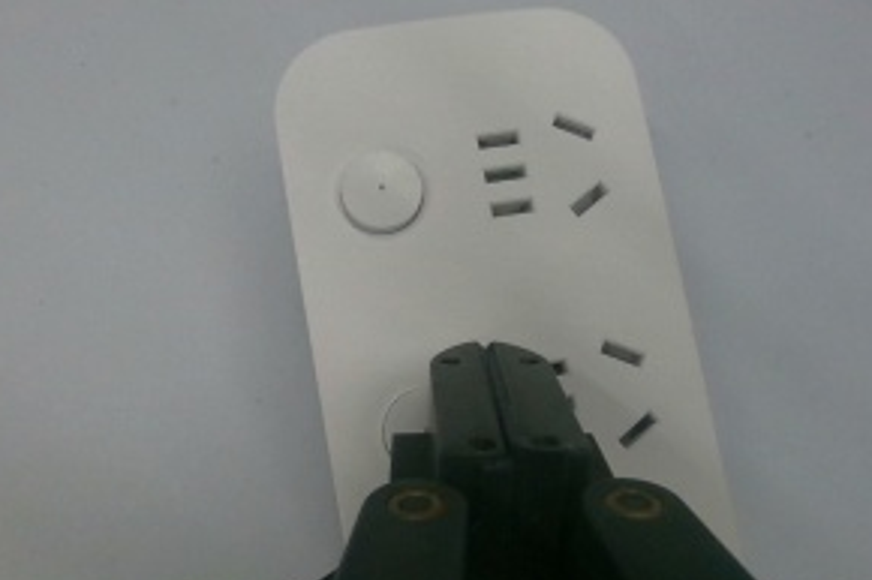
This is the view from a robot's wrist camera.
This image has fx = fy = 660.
Prompt: I need to know whether the round button is too wide for fingers that open to 31 millimeters. Is it? (yes/no)
Response: no

Prompt: What should the robot do to move the round button located at (x=380, y=190) to where the power strip located at (x=452, y=253) is? Give the distances along the camera's left/right, up/down and forward/back. I need it in millimeters.
Response: right: 12 millimeters, down: 11 millimeters, forward: 0 millimeters

